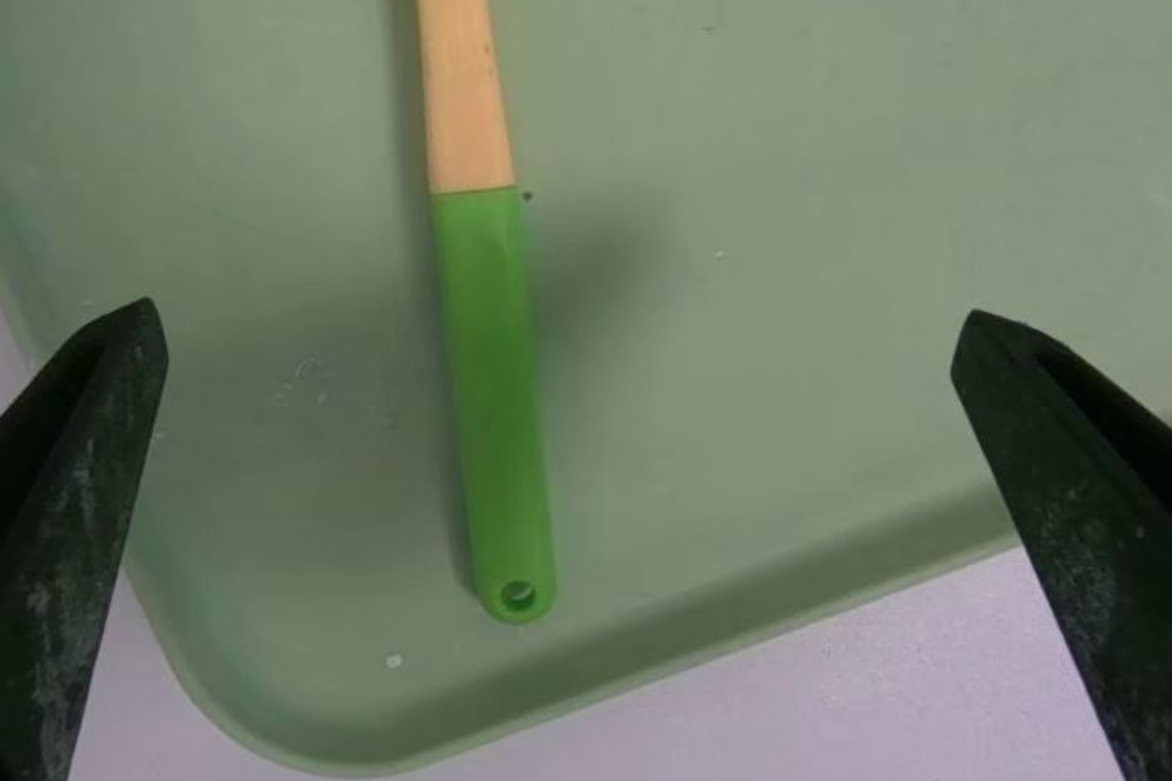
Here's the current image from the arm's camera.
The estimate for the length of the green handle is 7.5 cm.
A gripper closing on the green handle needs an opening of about 1.4 cm.
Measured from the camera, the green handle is 17.3 cm away.
